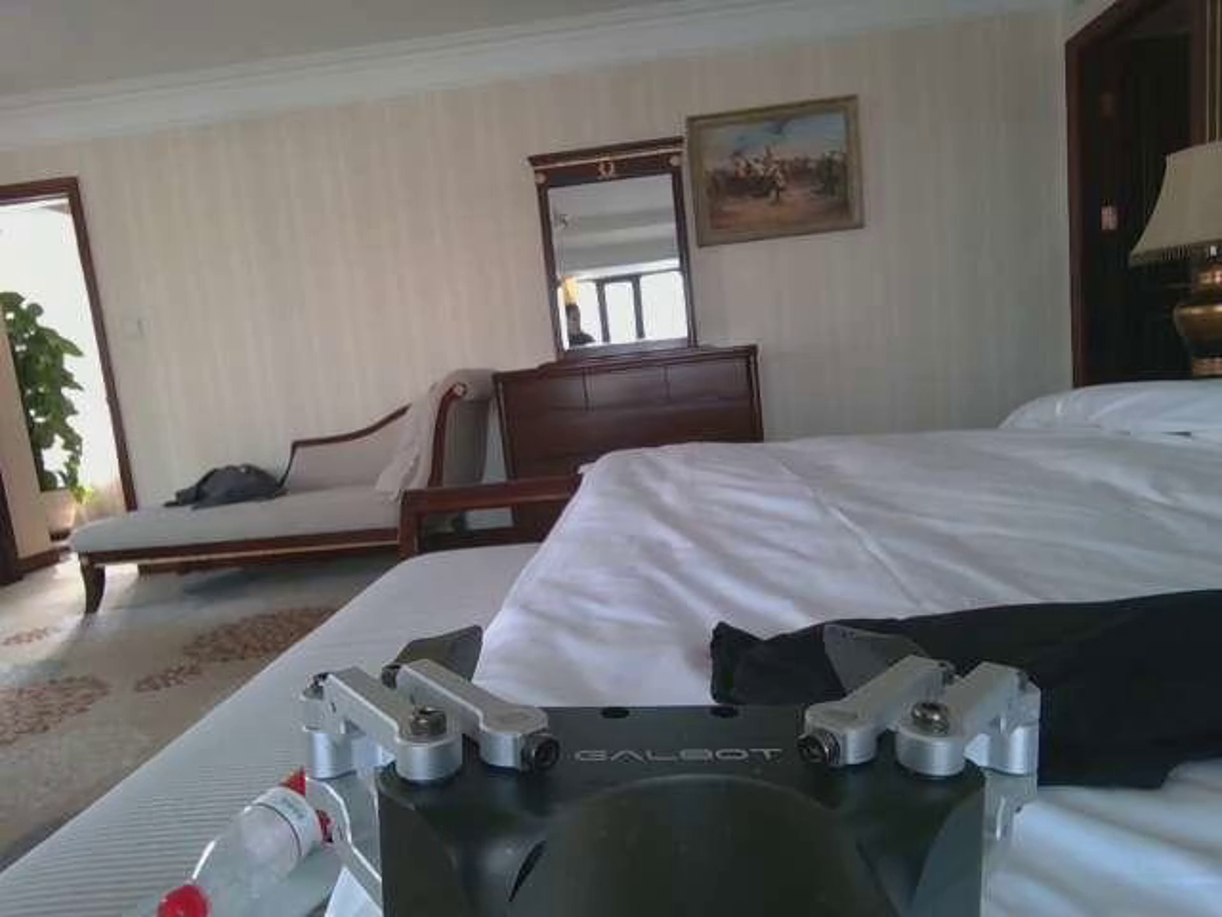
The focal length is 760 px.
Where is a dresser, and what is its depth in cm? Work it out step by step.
Pixel: (569, 411)
Edge pixels: (500, 425), (756, 390)
Apparent size = sqrt((756 - 500)^2 + (425 - 390)^2) = 258 px
Real size ≈ 114.3 cm
Distance = focal length * real size / apparent size = 760 * 114.3 / 258 = 336.7 cm
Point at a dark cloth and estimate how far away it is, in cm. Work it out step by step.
Pixel: (235, 482)
Edge pixels: (176, 492), (275, 478)
Apparent size = sqrt((275 - 176)^2 + (492 - 478)^2) = 100 px
Real size ≈ 47.1 cm
Distance = focal length * real size / apparent size = 760 * 47.1 / 100 = 358.0 cm
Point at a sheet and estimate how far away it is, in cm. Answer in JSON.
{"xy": [778, 535], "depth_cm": 88.0}
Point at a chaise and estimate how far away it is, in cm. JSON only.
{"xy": [329, 514], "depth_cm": 323.8}
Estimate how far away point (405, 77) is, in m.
3.660
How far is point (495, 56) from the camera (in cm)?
362.4
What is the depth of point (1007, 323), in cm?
364.7
